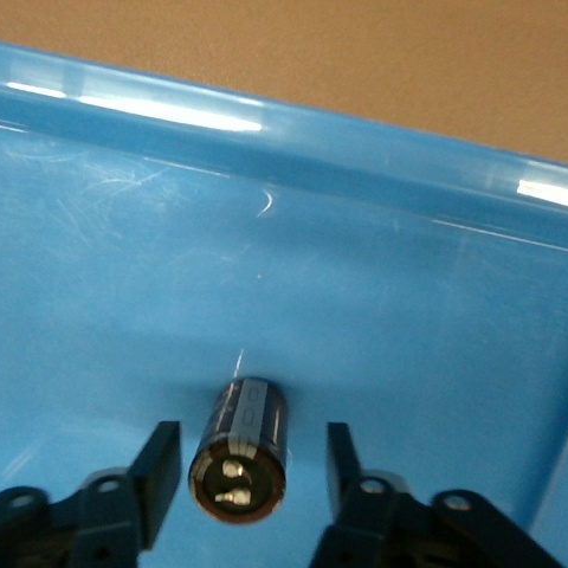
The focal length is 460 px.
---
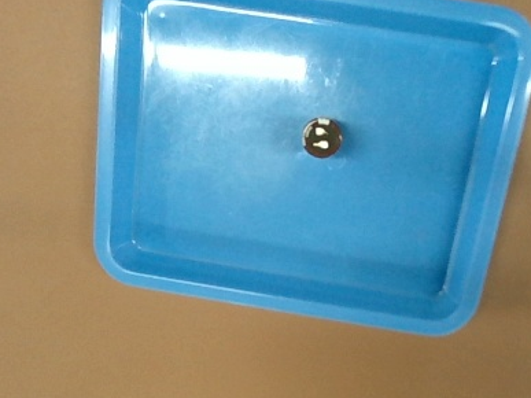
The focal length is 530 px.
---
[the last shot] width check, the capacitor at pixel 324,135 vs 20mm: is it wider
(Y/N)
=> Y
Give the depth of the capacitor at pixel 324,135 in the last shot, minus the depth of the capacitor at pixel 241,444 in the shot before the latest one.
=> 266mm
